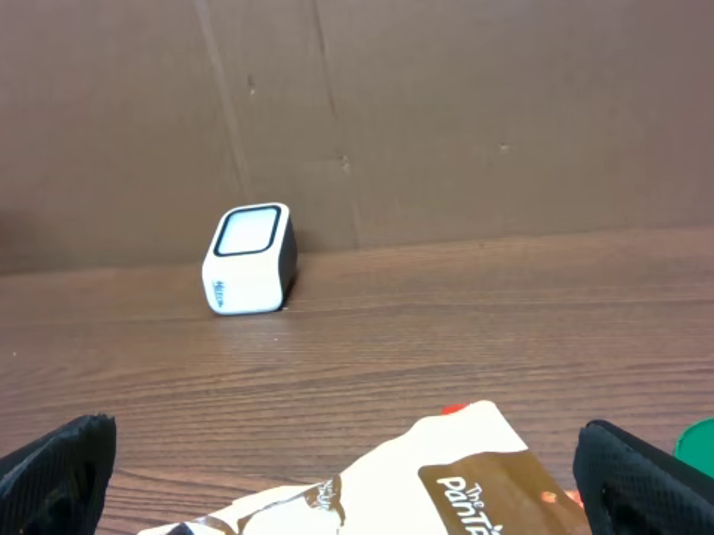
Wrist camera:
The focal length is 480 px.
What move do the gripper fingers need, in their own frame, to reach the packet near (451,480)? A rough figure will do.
Roughly 0.05 m right, 0.13 m down and 0.10 m forward.
